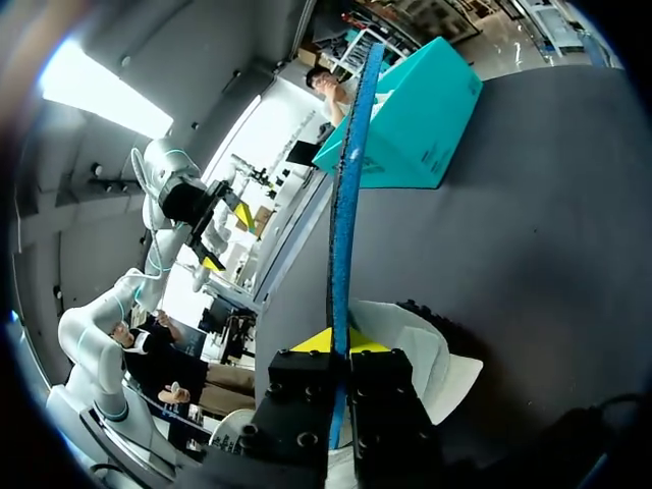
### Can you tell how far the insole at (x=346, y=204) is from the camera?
About 7.2 centimeters from the camera.

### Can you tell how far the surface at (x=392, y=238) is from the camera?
About 32.9 centimeters from the camera.

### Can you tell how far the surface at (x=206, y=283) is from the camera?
About 164.8 centimeters from the camera.

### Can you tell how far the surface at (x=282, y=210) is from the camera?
About 208.4 centimeters from the camera.

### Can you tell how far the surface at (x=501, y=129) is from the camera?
About 20.7 centimeters from the camera.

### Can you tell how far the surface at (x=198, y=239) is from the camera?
About 31.6 centimeters from the camera.

